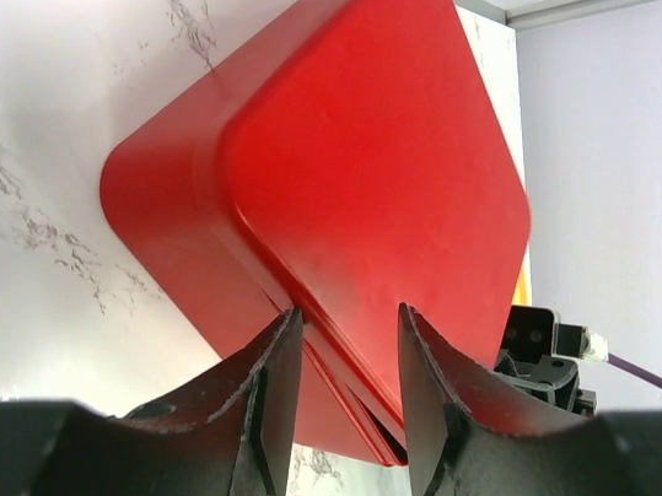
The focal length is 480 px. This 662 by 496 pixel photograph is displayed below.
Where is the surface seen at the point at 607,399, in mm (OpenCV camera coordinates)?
(479, 263, 802)

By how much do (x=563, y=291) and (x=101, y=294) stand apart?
2.581 ft

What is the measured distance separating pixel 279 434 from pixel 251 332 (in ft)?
0.254

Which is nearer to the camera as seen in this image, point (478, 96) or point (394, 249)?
point (394, 249)

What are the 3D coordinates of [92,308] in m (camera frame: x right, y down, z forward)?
(-0.078, 0.020, 0.161)

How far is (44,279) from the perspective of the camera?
14.8cm

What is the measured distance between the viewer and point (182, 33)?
19.2 centimetres

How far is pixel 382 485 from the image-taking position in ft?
1.089

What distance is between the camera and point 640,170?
26.92 inches

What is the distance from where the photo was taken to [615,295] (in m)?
0.750

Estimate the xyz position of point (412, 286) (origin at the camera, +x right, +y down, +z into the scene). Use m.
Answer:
(0.033, 0.016, 0.192)

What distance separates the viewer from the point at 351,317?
0.519ft

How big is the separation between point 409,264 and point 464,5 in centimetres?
45.2

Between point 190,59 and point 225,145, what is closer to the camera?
point 225,145

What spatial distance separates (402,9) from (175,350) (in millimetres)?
168

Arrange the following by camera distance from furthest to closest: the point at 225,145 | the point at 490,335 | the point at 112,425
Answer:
1. the point at 490,335
2. the point at 225,145
3. the point at 112,425

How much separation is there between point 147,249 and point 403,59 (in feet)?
0.416

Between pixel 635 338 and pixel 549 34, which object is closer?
pixel 549 34

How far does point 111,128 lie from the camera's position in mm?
167

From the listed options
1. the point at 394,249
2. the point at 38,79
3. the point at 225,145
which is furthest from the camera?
the point at 394,249

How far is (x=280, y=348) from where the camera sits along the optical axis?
0.348 feet

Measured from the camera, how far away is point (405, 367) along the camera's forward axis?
114 millimetres

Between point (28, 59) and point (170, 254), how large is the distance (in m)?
0.070
